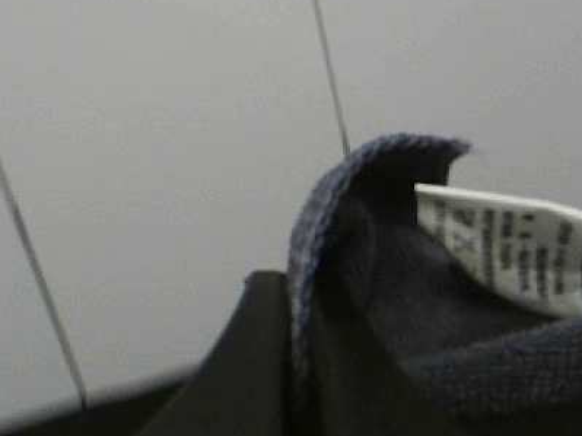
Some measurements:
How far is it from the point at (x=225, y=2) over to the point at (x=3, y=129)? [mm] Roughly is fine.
252 mm
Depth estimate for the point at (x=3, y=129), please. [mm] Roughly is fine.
699 mm
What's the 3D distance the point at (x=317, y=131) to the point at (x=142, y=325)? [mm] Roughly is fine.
294 mm
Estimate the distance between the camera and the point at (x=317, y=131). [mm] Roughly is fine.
819 mm
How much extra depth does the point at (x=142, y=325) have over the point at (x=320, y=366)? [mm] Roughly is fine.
738 mm
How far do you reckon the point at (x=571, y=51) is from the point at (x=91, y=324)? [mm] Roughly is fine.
670 mm
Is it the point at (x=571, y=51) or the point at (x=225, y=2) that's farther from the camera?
the point at (x=571, y=51)
